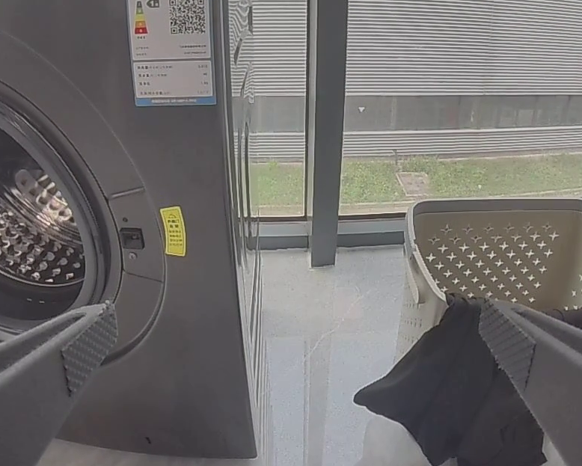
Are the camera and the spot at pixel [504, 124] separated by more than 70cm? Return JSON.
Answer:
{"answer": true}
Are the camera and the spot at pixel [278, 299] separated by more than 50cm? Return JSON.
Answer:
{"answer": true}
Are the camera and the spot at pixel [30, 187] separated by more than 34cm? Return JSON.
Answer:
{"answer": true}
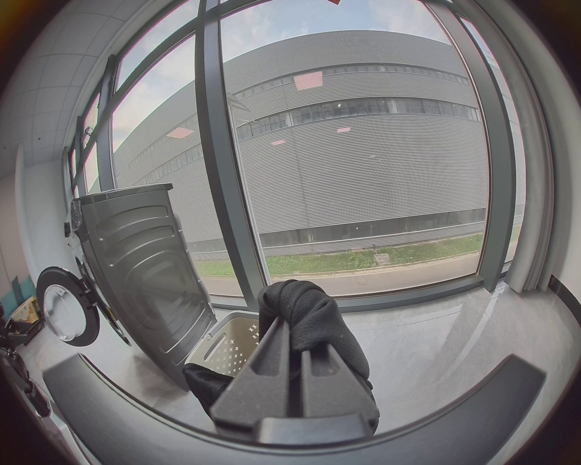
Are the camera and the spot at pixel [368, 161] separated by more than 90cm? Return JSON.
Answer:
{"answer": false}
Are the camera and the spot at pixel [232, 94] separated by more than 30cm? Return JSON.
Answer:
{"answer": true}
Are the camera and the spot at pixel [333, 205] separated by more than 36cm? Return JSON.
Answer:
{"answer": true}
